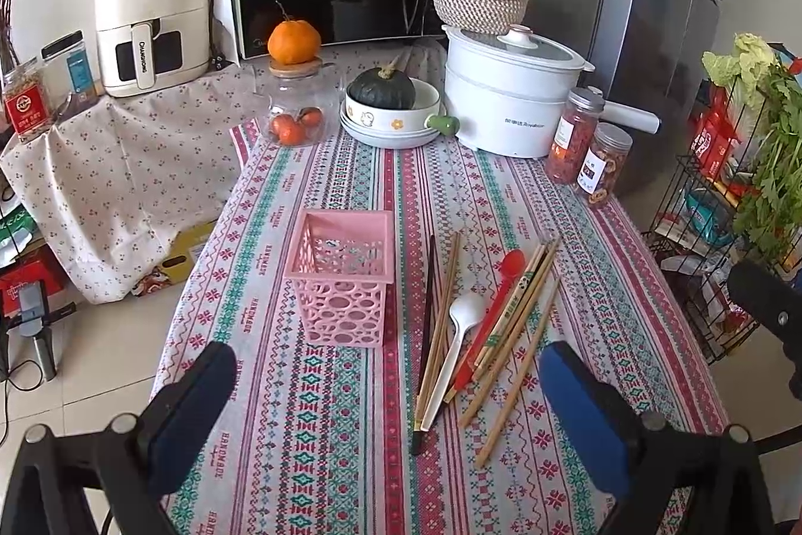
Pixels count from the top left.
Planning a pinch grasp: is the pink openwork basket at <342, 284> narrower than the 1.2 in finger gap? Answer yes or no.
no
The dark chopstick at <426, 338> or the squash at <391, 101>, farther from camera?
the squash
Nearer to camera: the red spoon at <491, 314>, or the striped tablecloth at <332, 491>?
the striped tablecloth
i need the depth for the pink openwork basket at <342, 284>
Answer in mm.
about 257 mm
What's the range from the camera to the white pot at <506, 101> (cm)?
about 47.1 cm
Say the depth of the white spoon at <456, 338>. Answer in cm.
about 31.6 cm
